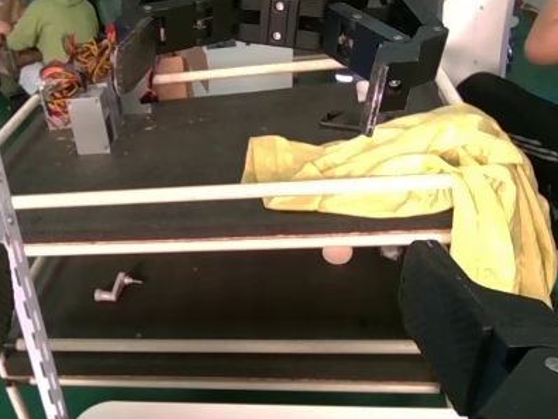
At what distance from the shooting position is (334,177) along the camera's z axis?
3.776 feet

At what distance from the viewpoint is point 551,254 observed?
1237 mm

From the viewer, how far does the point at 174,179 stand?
130.8 cm

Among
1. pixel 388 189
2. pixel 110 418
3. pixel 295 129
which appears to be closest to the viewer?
pixel 110 418

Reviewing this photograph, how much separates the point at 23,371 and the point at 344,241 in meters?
0.805

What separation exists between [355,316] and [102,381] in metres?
0.602

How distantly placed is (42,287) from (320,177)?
84.0cm

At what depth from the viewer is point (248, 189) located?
112.3 centimetres

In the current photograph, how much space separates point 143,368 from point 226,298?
29.2 centimetres

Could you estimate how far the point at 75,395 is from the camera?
1.566 m

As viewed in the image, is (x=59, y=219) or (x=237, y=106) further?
(x=237, y=106)

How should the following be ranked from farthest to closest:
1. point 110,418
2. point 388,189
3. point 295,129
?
point 295,129 → point 388,189 → point 110,418

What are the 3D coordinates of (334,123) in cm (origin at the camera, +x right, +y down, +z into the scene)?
(12.3, -20.1, 149.7)

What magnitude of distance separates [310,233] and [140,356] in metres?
0.514

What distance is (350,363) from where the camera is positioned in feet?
4.462

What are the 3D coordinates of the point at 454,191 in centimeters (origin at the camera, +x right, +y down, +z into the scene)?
(29.5, -3.1, 113.1)

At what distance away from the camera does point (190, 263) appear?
165.5 cm

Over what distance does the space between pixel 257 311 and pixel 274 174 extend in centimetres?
40.1

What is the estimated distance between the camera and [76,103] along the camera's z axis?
4.564 ft

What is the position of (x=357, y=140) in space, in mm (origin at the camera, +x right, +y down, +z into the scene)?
(145, -134, 1249)

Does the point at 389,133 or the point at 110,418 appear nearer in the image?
the point at 110,418

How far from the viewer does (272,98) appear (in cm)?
166.5

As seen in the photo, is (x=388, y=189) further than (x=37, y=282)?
No
